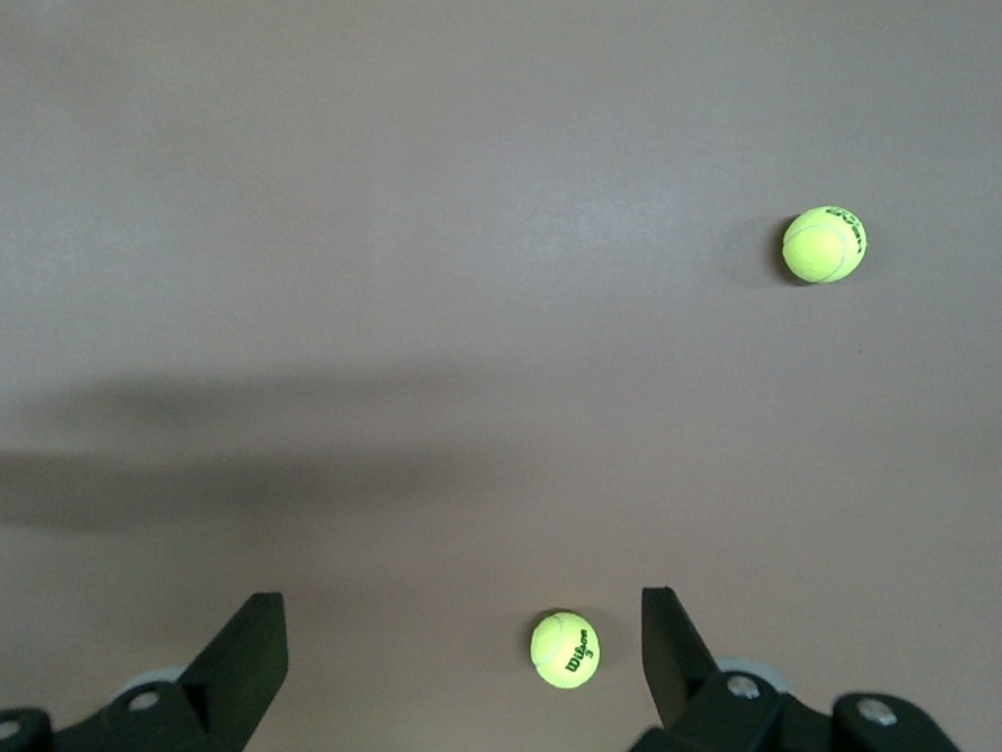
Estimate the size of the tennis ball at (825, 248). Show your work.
Real size ≈ 6.5 cm
Edges: (825, 207), (825, 282)
Size in the image = 282 - 207 = 75 px
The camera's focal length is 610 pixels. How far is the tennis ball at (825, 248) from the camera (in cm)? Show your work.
Depth = focal length · real size / size in the image = 610 · 6.5 / 75 = 52.9 cm
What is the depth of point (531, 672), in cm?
63.4
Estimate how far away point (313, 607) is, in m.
0.623
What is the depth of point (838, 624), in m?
0.626
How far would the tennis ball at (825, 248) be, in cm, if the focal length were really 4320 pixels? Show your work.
Depth = focal length · real size / size in the image = 4320 · 6.5 / 75 = 374.4 cm
